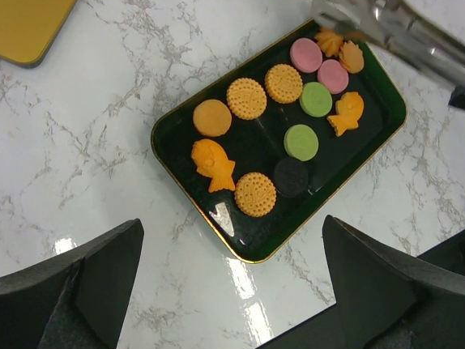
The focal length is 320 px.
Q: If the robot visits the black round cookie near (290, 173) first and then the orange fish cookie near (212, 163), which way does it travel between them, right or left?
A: left
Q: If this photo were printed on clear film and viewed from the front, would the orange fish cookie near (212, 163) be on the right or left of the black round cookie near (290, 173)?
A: left
